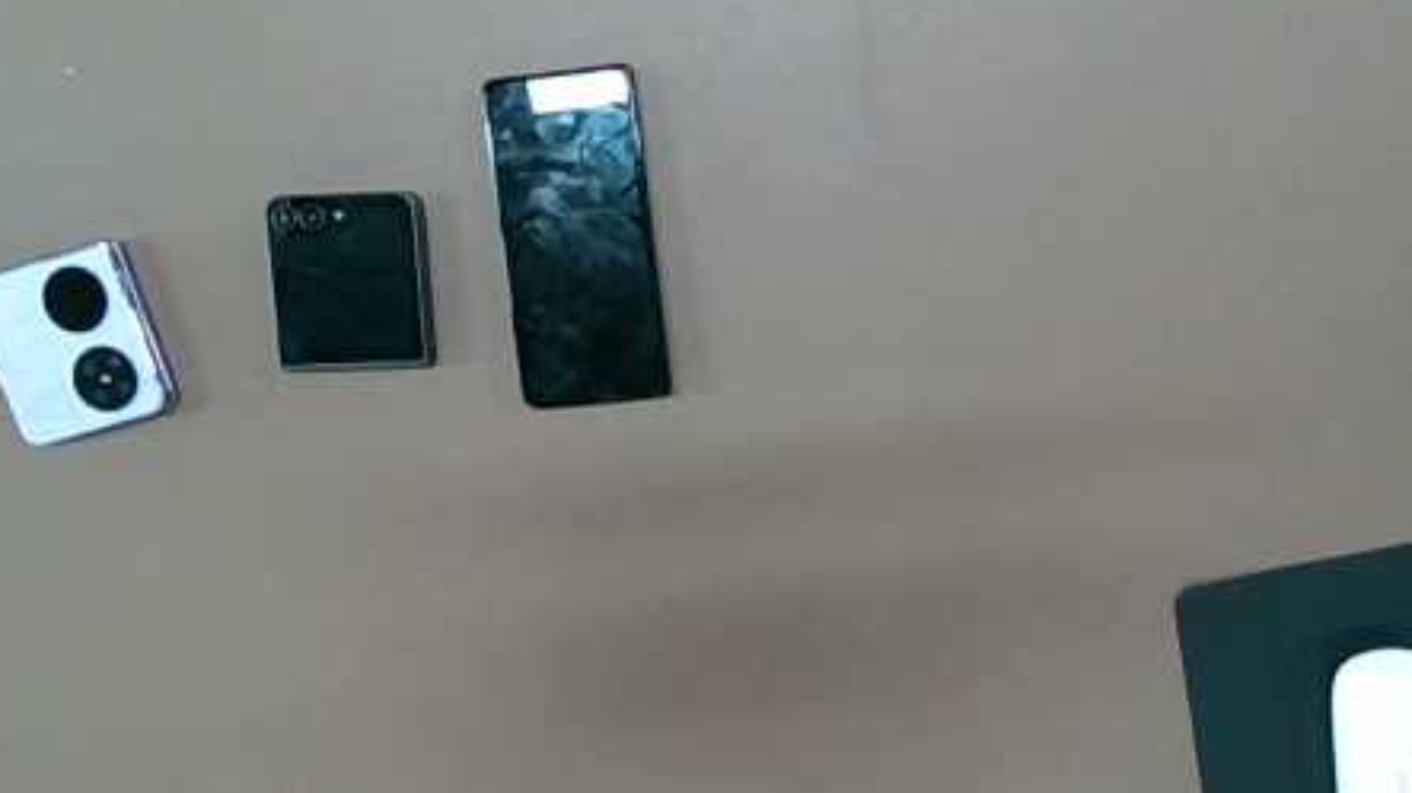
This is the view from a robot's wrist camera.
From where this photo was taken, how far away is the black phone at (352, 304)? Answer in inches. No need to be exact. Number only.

23

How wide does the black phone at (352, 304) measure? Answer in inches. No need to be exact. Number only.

3

